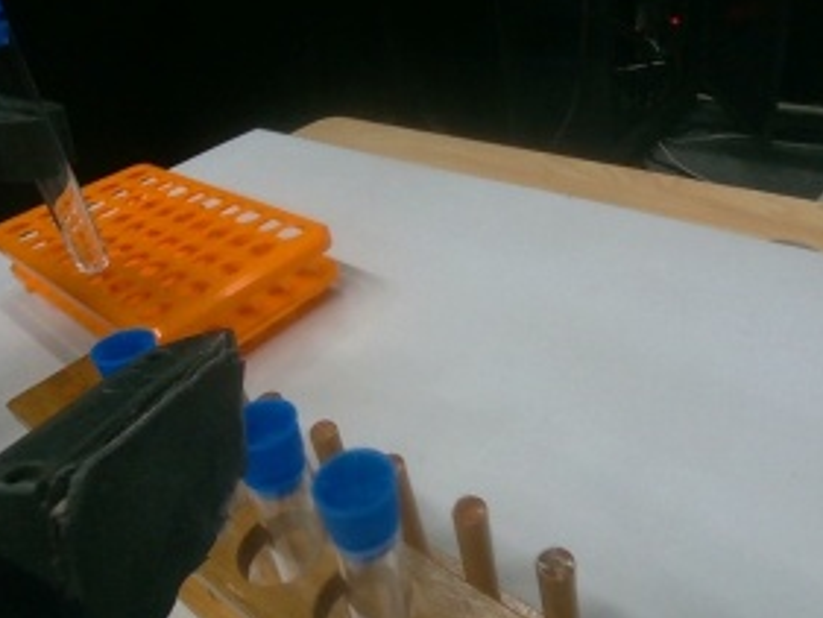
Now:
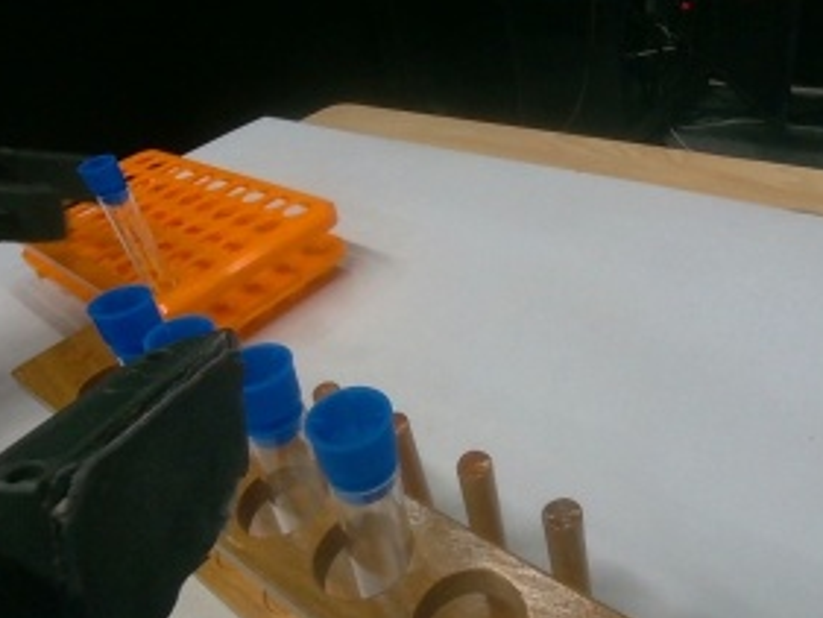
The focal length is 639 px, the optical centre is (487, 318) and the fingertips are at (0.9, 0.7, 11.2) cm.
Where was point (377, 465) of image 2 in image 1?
[380, 528]
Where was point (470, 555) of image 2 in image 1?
[467, 608]
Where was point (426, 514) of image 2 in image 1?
[423, 562]
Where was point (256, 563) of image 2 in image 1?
[256, 613]
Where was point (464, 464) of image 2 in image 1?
[459, 509]
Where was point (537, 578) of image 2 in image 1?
out of view
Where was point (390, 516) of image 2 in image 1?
[390, 569]
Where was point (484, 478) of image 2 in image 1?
[479, 526]
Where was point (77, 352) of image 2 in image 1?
[74, 385]
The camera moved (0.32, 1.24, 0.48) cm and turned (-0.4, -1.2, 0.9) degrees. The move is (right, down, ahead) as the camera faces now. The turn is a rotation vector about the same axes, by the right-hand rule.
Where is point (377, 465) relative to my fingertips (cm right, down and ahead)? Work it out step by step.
Same point in image 1: (380, 528)
Lens distortion: small
With the camera's turn undone = (380, 528) rotated by (0.4, 1.2, -0.9) degrees = (397, 524)
Shift in y = 524 - 465 = 59 px
Pixels from centre = 524 - 318 = 206 px
Depth = (focal length * move down - pixels from centre * move ahead) / shift = (639 * 1.24 - 206 * 0.48) / 59 = (792.36 - 98.88) / 59 = 693.48 / 59 = 11.8 cm
Right of the camera = (x - centre x) * depth / focal length = (377 - 487) * 11.8 / 639 = -2.0 cm
Down from the camera = (y - centre y) * depth / focal length = (465 - 318) * 11.8 / 639 = 2.7 cm
From the fingertips = (right, down, depth) - fingertips = (-2.0, 2.7, 11.8) - (0.9, 0.7, 11.2) = (-2.9, 2.0, 0.6) cm
Would closing now pinch that exact spot? no
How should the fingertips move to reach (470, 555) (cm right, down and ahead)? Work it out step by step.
Same point in image 1: (467, 608)
Lens distortion: small
With the camera's turn undone = (467, 608) rotated by (0.4, 1.2, -0.9) degrees = (485, 603)
Shift in y = 603 - 555 = 48 px
Pixels from centre = 603 - 318 = 285 px
Depth = (focal length * move down - pixels from centre * move ahead) / shift = (639 * 1.24 - 285 * 0.48) / 48 = (792.36 - 136.8) / 48 = 655.56 / 48 = 13.7 cm
Right of the camera = (x - centre x) * depth / focal length = (470 - 487) * 13.7 / 639 = -0.4 cm
Down from the camera = (y - centre y) * depth / focal length = (555 - 318) * 13.7 / 639 = 5.1 cm
From the fingertips = (right, down, depth) - fingertips = (-0.4, 5.1, 13.7) - (0.9, 0.7, 11.2) = (-1.3, 4.4, 2.5) cm
Would closing now pinch that exact spot? no
